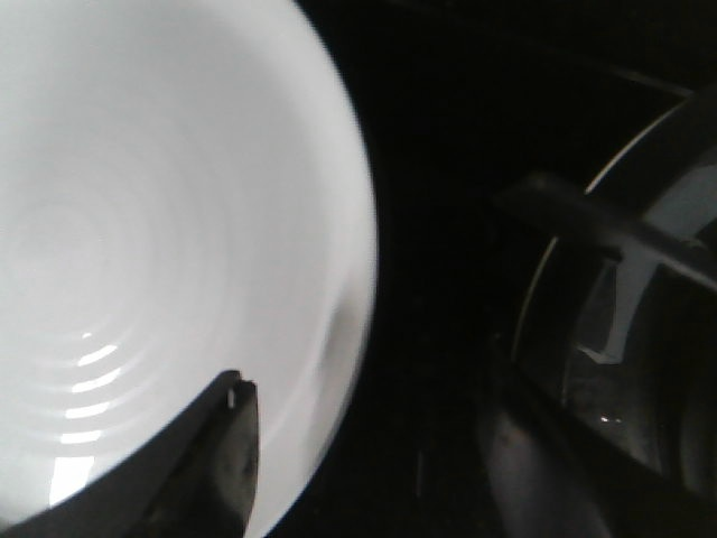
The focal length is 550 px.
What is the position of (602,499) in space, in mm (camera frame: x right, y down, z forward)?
(30, 29, 67)

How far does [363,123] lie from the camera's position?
0.15 m

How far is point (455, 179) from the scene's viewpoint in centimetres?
14.6

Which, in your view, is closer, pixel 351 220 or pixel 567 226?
pixel 567 226

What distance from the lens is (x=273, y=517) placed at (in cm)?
13.1

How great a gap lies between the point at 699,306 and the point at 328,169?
0.297ft

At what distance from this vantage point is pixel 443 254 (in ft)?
0.48

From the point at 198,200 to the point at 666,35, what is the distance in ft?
0.42

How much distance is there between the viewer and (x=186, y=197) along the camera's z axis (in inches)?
6.04

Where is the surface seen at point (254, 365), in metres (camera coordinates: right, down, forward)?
(-0.026, 0.029, 0.146)

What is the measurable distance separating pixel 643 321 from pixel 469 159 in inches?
2.26

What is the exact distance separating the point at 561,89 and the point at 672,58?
2.7 centimetres

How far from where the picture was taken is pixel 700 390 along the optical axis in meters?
0.12

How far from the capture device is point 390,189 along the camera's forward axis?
149 mm

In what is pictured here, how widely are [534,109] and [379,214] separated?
0.05m

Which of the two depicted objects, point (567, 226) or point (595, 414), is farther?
point (595, 414)

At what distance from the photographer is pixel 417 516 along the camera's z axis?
150mm

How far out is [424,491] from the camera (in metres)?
0.15

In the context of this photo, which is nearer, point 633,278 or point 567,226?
point 567,226

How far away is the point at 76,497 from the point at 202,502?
1.8 cm

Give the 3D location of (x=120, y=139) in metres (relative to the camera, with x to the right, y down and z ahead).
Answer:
(-0.065, -0.032, 0.155)
